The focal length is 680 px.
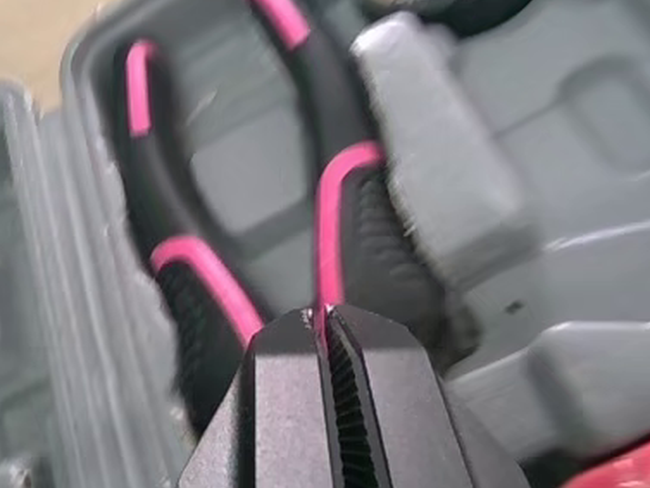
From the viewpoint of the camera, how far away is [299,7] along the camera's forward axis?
0.150 m

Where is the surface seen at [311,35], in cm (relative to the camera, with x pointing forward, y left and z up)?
(14.3, 0.3, 4.4)

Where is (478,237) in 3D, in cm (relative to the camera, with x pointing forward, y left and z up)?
(12.1, -2.6, 0.1)

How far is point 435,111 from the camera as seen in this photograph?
13.2 cm

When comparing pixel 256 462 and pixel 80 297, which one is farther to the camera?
pixel 80 297

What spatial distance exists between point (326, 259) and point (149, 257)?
0.041m

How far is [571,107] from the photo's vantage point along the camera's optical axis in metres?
0.129

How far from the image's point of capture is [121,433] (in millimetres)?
121

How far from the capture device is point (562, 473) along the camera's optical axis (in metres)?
0.104

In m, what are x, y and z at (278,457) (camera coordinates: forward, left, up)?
(0.062, 0.004, -0.020)

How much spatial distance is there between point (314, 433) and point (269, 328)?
2.1cm

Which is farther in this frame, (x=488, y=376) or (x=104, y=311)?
(x=104, y=311)

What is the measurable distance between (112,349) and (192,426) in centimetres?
2.5

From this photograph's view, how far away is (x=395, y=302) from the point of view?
114 millimetres

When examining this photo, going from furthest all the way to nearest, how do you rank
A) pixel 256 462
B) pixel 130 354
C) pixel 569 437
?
pixel 130 354 → pixel 569 437 → pixel 256 462

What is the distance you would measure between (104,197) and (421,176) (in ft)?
0.227

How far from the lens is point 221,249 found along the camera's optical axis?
13.5cm

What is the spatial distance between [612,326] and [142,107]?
0.345ft

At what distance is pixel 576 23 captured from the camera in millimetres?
135

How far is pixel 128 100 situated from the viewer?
15.4 centimetres

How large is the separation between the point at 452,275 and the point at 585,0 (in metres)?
0.060

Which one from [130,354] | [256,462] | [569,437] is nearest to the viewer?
[256,462]

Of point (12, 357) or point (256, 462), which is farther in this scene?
point (12, 357)
